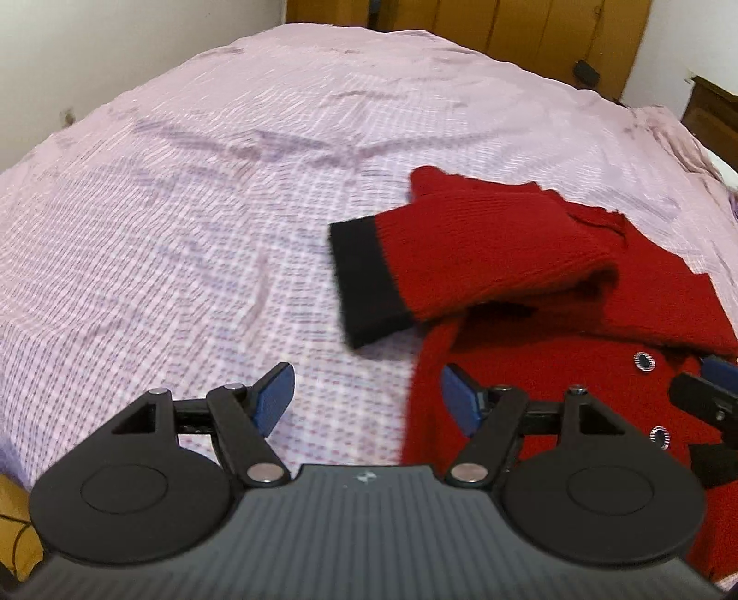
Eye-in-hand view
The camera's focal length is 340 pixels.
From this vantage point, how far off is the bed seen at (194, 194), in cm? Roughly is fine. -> About 28 centimetres.
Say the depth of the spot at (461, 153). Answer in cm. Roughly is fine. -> About 39 centimetres.
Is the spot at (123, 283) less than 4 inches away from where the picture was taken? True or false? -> False.
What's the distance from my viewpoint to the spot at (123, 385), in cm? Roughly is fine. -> About 17 centimetres.
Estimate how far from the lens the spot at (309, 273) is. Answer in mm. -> About 250 millimetres.
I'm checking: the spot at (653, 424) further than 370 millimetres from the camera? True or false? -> False.
